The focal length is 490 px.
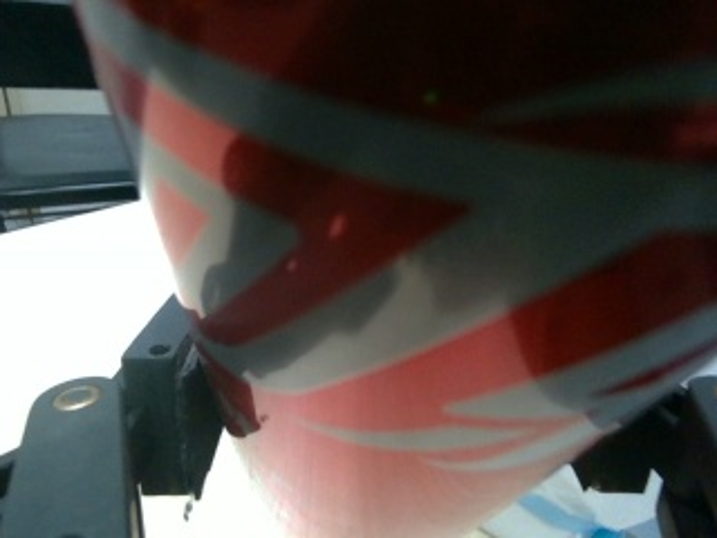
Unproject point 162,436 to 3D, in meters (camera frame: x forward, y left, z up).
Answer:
(0.071, 0.030, -0.025)

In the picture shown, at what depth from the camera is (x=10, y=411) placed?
0.298 meters

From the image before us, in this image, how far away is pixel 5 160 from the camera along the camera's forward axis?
97.4cm

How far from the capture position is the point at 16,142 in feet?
3.428

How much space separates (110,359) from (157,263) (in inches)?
4.93

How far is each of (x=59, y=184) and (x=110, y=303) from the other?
2.401 feet

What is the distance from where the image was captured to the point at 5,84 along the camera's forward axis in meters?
0.827

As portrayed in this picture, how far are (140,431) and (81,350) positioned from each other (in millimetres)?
329

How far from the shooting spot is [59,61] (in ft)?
2.754

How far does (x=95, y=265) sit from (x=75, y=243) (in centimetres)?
4.1

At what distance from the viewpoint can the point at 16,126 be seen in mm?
1104

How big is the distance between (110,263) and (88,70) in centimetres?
63.5

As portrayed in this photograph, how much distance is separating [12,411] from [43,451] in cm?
31.5

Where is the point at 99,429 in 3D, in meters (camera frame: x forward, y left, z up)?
(0.058, 0.032, -0.020)

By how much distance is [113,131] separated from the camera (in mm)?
1187

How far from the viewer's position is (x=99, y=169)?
1.026 m

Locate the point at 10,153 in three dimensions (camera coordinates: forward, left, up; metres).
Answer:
(0.998, 0.752, 0.249)

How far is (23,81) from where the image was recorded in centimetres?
83.3
